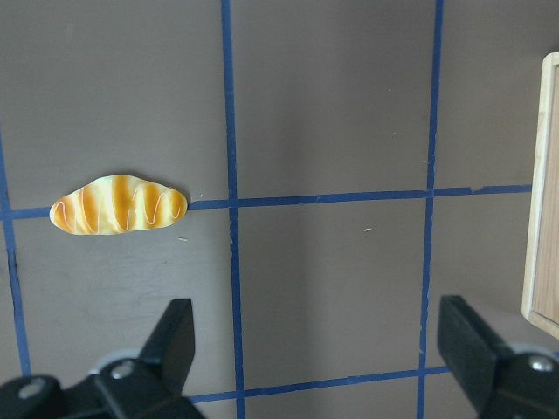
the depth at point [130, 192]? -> 42 cm
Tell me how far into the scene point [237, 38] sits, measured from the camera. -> 44 cm
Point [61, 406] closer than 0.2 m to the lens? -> yes
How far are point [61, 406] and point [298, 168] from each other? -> 40 cm
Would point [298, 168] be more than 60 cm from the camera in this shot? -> no
